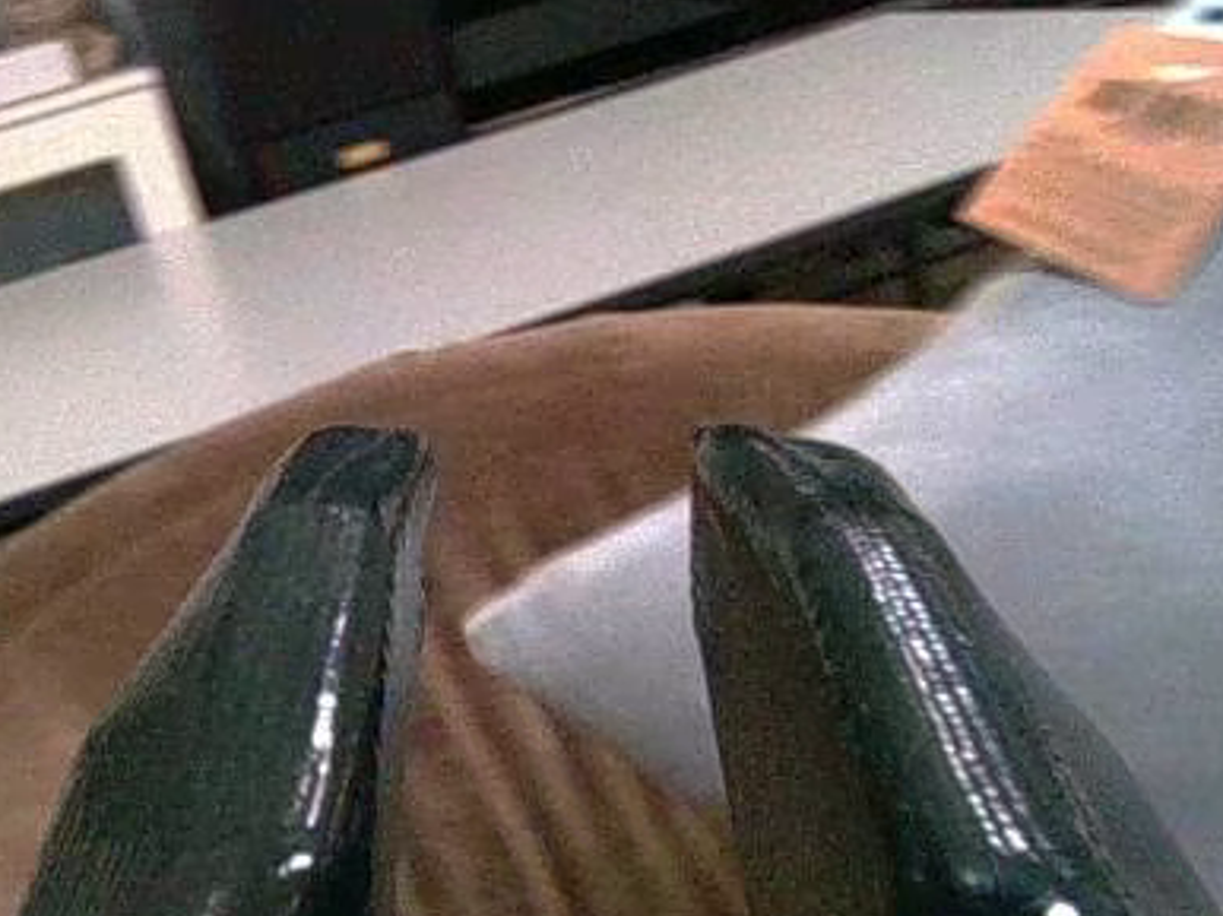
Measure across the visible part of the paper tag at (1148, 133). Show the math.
Actual size ≈ 5.1 cm
Endpoints: (1060, 264), (1211, 41)
Size in the image = sqrt((1211 - 1060)^2 + (264 - 41)^2) = 269 px
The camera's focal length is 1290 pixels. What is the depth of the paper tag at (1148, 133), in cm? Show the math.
Depth = focal length * actual size / size in the image = 1290 * 5.1 / 269 = 24.5 cm
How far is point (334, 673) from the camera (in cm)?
6.7
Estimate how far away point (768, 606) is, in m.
0.079
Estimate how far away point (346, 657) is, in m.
0.068
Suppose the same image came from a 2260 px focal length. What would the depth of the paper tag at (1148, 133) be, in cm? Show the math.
Depth = focal length * actual size / size in the image = 2260 * 5.1 / 269 = 42.8 cm
